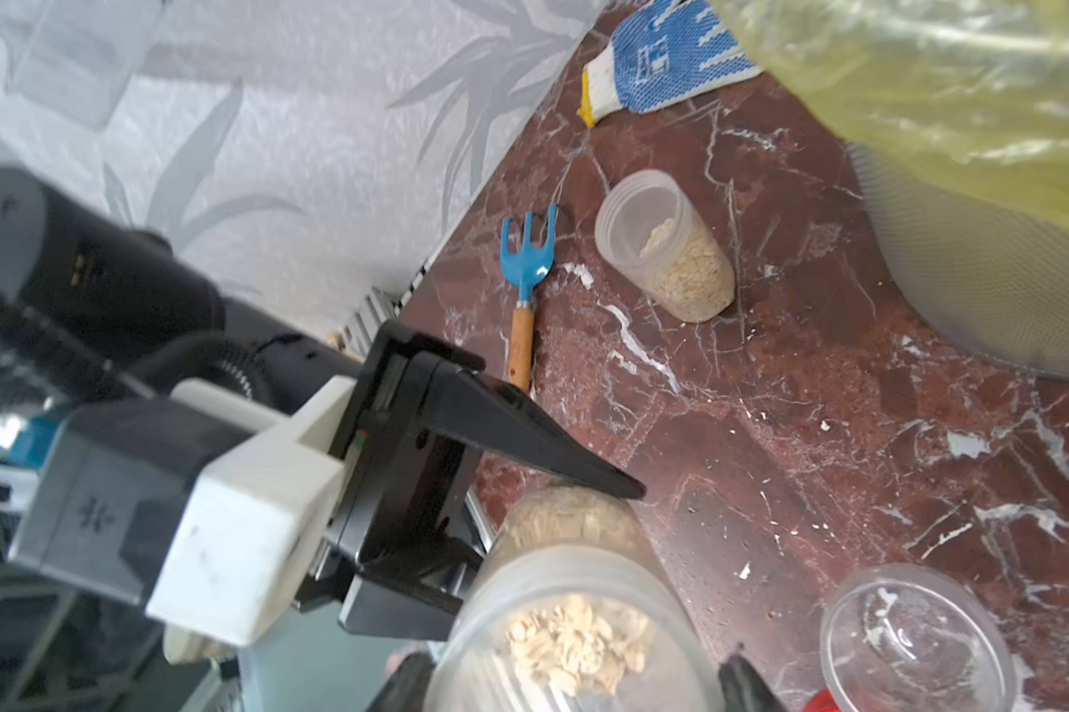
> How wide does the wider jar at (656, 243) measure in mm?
62 millimetres
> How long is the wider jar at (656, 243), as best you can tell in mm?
124 millimetres
